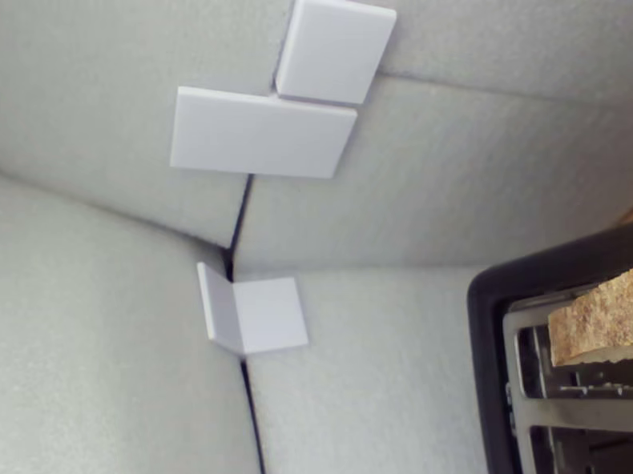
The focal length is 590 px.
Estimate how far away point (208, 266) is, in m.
0.558
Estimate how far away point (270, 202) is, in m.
0.527
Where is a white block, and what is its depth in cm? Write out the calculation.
Pixel: (242, 133)
Edge pixels: (174, 126), (344, 145)
Span in the image = √((344 − 174)² + (145 − 126)²) = 171 px
Physical span ≈ 12.7 cm
Depth = focal length × physical span ÷ span in the image = 590 × 12.7 ÷ 171 = 43.8 cm
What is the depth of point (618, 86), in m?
0.518
